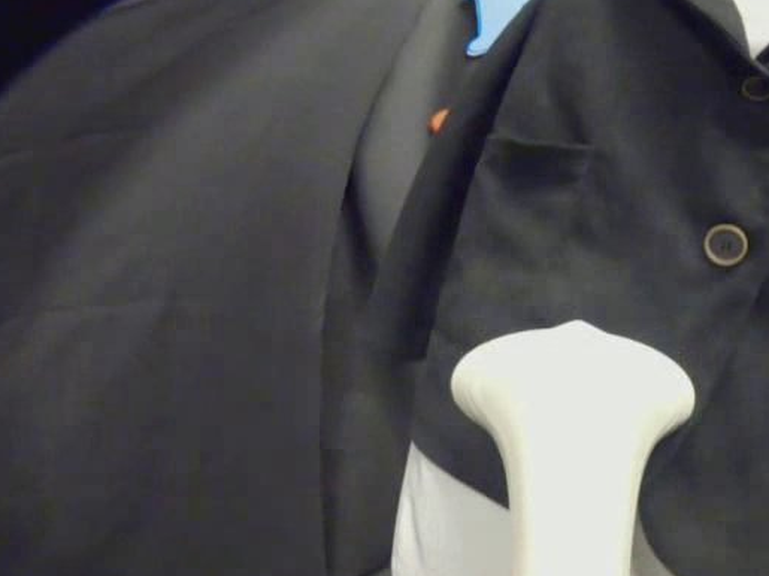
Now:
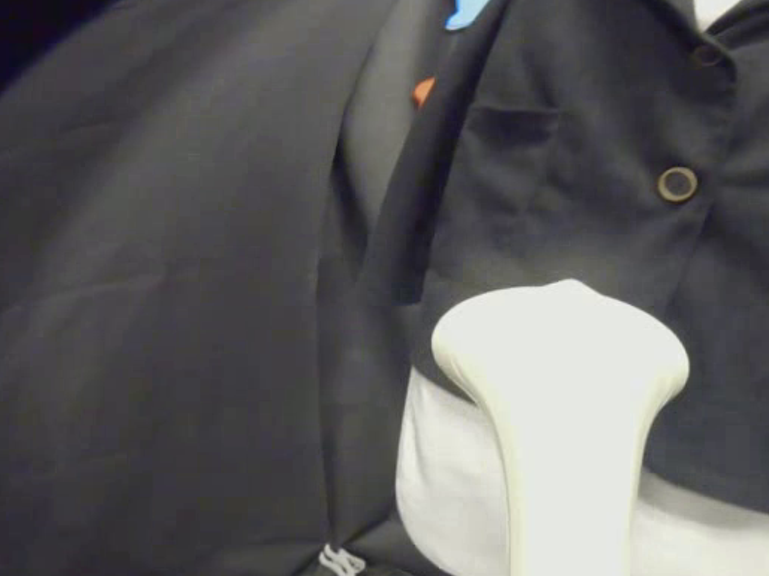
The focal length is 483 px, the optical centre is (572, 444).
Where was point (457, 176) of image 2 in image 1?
[471, 220]
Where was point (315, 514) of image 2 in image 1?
[312, 557]
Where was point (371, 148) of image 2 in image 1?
[383, 182]
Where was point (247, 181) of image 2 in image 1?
[254, 209]
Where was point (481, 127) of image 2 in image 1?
[500, 164]
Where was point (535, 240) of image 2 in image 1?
[557, 305]
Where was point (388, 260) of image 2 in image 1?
[395, 307]
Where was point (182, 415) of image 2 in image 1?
[179, 451]
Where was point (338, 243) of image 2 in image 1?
[346, 281]
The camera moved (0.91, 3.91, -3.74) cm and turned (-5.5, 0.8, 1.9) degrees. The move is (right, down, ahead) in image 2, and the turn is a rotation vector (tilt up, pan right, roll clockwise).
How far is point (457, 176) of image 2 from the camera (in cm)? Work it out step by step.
Same point in image 1: (471, 220)
Lens distortion: too large to triangulate
Depth by eye ≈ 29.3 cm
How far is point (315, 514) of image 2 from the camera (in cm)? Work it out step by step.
Same point in image 1: (312, 557)
Lens distortion: too large to triangulate
Depth by eye ≈ 111.8 cm
